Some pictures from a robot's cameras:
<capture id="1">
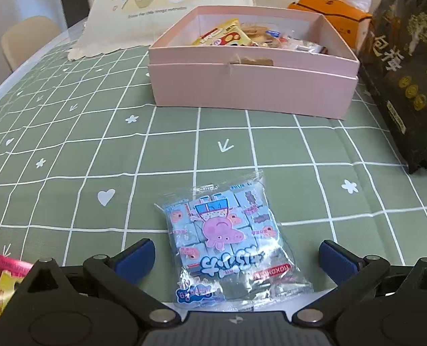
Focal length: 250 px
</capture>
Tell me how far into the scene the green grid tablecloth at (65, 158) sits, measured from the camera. Roughly 217mm.
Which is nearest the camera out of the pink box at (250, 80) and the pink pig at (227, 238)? The pink pig.
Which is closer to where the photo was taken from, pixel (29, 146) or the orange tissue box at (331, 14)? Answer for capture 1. Pixel (29, 146).
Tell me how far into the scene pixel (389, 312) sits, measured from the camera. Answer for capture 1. Roughly 43mm.
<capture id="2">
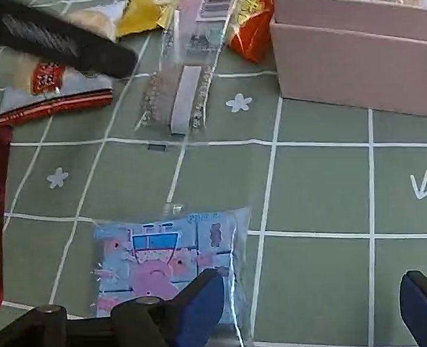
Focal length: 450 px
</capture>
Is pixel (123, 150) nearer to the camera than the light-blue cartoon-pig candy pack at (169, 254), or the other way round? The light-blue cartoon-pig candy pack at (169, 254).
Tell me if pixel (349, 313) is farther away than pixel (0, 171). No.
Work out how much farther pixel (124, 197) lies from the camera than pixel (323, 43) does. Roughly 31mm.
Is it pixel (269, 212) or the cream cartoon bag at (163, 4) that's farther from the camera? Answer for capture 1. The cream cartoon bag at (163, 4).
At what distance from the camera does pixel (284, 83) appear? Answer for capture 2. Roughly 227mm.
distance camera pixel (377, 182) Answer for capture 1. Roughly 172mm.
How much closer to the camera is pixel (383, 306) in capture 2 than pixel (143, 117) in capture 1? 80mm.
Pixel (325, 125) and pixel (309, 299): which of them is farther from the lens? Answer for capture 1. Pixel (325, 125).
